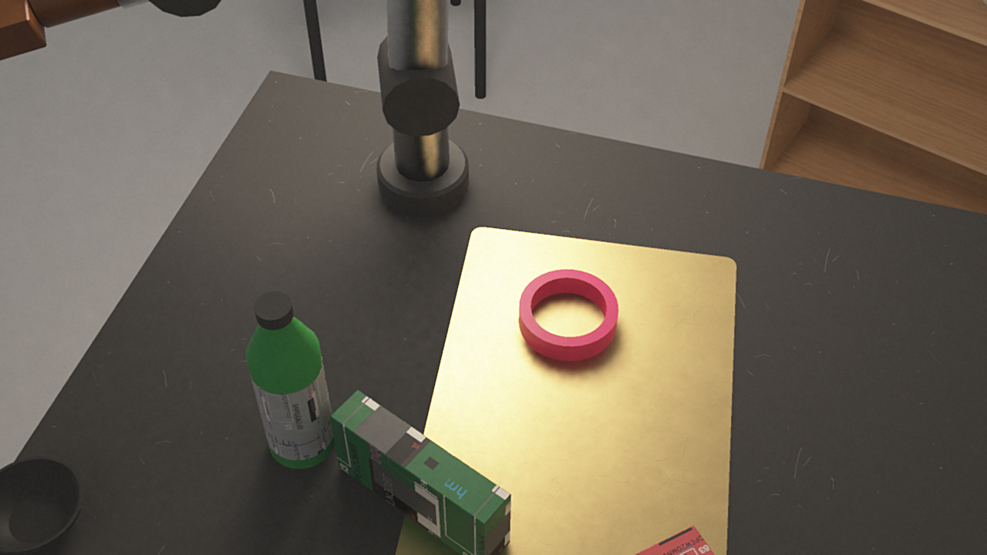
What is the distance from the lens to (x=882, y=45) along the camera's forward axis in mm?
2522

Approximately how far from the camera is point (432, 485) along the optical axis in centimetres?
95.6

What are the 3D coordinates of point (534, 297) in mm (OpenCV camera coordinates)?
(42, 20, 1175)

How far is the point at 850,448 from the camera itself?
1080 mm

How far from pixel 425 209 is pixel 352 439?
1.110 feet

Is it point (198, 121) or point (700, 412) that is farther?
point (198, 121)

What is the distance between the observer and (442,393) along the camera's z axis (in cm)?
111.7

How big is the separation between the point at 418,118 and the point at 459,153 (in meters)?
0.123

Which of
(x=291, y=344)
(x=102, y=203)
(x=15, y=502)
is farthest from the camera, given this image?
(x=102, y=203)

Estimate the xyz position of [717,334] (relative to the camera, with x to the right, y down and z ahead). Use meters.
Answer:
(0.225, 0.057, 1.166)

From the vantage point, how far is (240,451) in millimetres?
1075

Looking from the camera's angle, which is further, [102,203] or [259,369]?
[102,203]

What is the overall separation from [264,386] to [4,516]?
0.893ft

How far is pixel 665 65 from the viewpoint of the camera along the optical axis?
2.923 metres

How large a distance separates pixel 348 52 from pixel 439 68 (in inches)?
73.38

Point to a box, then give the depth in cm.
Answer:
[421, 478], 96.0 cm

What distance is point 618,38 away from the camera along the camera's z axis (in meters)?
2.993

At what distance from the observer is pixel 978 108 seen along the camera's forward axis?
2391 mm
